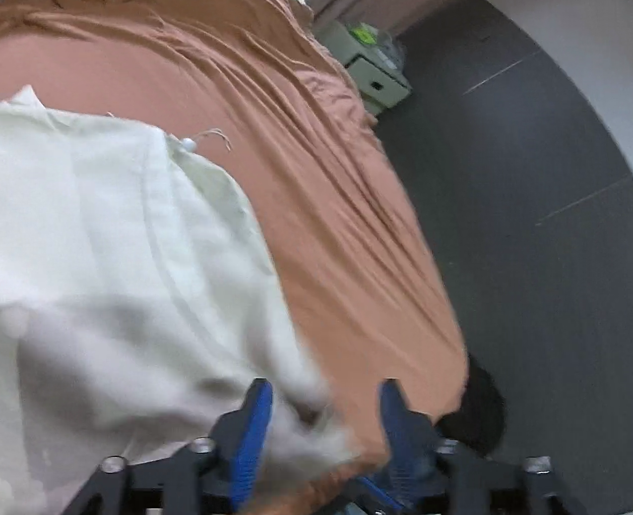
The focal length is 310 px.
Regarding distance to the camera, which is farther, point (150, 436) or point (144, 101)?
point (144, 101)

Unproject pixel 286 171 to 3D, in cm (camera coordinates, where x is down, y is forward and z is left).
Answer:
(-11.8, 41.3, 4.1)

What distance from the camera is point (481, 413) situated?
3.107 feet

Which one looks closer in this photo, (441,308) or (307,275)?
(307,275)

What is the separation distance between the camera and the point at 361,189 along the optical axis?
0.528m

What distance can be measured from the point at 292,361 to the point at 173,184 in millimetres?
187

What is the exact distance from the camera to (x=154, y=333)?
0.590ft

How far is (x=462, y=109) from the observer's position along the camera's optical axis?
4.263ft

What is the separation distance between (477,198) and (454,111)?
0.476 m

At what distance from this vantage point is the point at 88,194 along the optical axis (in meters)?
0.194

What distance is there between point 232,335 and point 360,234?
0.908ft

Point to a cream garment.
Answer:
(69, 269)

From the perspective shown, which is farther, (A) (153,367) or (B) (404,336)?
(B) (404,336)

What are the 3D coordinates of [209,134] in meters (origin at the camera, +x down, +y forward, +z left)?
(-0.156, 0.352, 0.130)

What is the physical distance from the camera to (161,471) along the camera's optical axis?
0.061 metres

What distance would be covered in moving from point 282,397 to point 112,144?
10.56 inches

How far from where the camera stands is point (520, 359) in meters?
1.076

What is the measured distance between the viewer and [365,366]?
353mm

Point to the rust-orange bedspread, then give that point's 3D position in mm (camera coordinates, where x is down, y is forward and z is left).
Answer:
[311,168], at (-136, 462, 8)
